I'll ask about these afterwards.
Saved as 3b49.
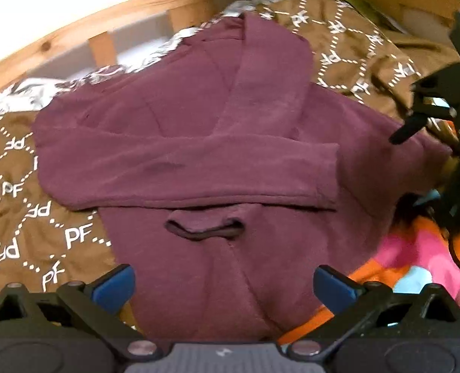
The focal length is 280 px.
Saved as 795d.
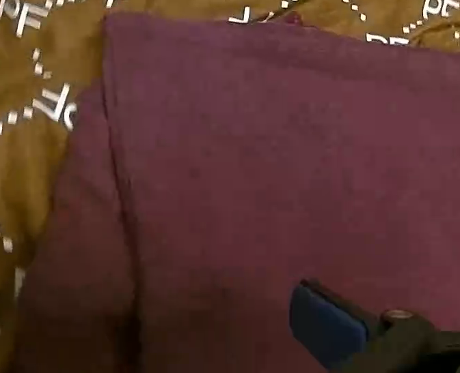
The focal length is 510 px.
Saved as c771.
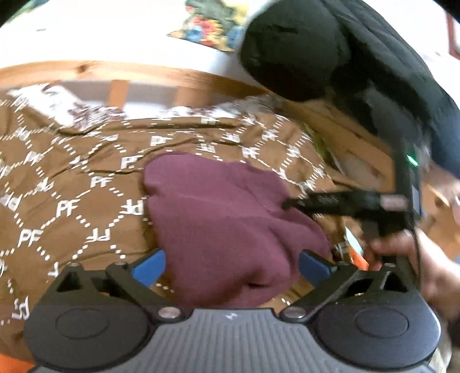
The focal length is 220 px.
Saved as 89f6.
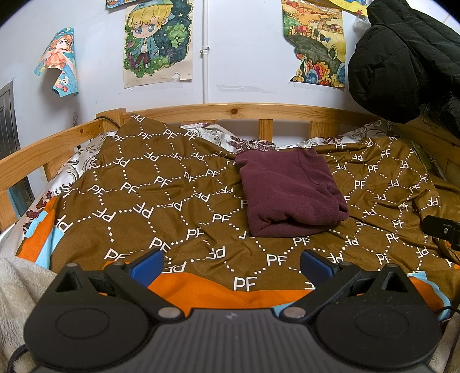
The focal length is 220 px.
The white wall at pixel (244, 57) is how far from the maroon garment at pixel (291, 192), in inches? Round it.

21 inches

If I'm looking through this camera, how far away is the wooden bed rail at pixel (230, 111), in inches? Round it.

26 inches

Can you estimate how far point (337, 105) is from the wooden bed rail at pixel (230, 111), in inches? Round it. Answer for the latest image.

17 inches

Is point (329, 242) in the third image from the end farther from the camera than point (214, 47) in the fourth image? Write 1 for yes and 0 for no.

0

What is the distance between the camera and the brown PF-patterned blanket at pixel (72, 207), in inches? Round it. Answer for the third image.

9 inches

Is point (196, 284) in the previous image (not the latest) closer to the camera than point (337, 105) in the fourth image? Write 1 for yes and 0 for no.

1

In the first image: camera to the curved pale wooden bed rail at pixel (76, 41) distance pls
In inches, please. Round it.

17 inches

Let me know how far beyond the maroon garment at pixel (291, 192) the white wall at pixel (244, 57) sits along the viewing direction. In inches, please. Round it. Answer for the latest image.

10 inches

